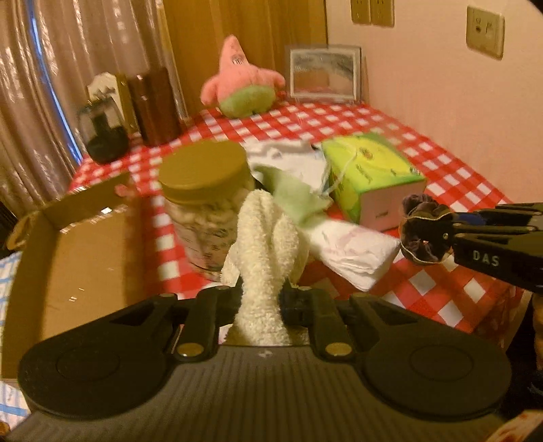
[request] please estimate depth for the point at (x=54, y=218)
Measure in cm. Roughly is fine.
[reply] Approximately 36 cm.
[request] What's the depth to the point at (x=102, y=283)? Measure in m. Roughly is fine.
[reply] Approximately 0.29 m.
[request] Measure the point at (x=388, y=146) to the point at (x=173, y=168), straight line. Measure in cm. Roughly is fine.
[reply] Approximately 27 cm.
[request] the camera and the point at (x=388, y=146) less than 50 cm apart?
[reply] Yes.
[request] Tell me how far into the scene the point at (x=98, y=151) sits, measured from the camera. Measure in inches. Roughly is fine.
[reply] Approximately 21 in.
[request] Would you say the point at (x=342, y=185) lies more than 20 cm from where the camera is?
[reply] Yes.
